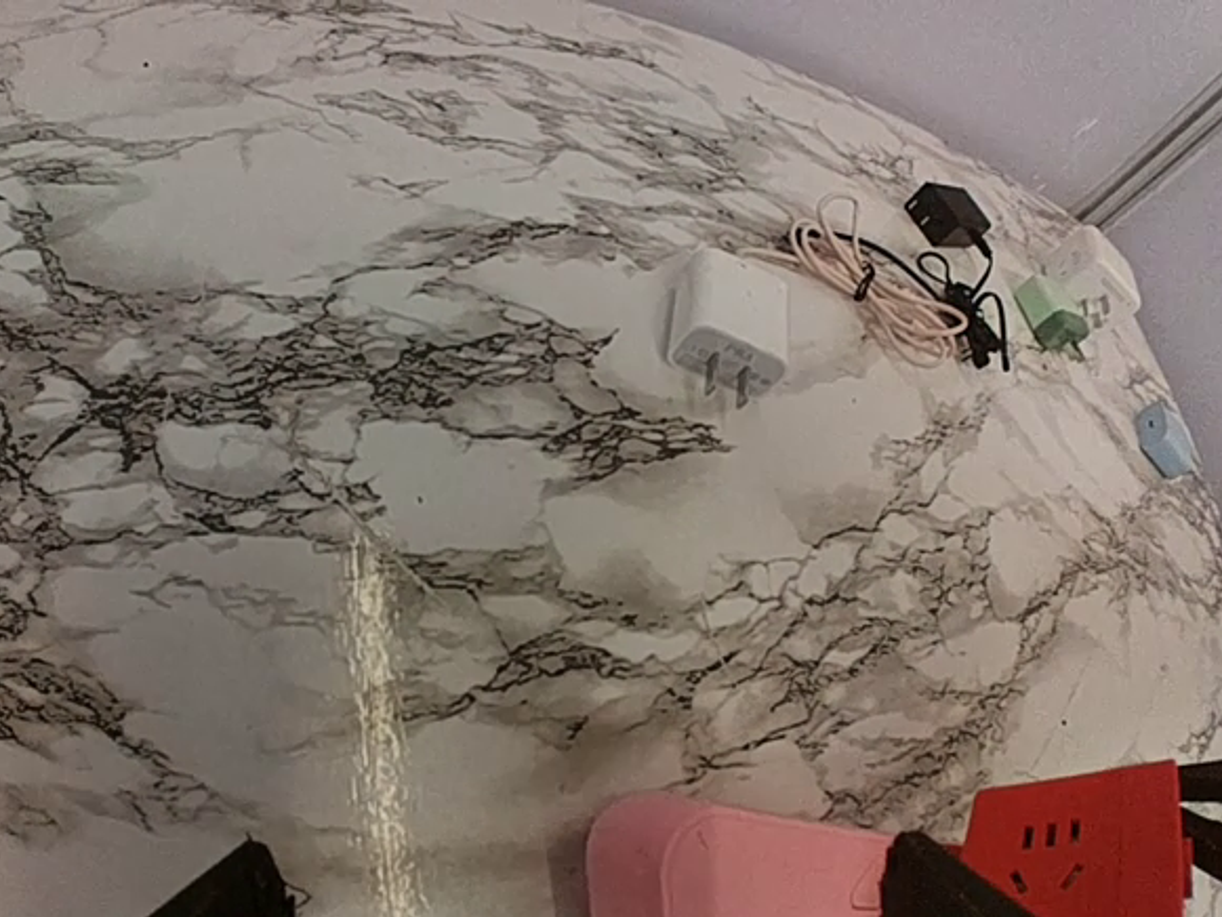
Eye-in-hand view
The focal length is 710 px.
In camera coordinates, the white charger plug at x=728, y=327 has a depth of 233 mm.
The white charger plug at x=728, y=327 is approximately 42 mm in width.
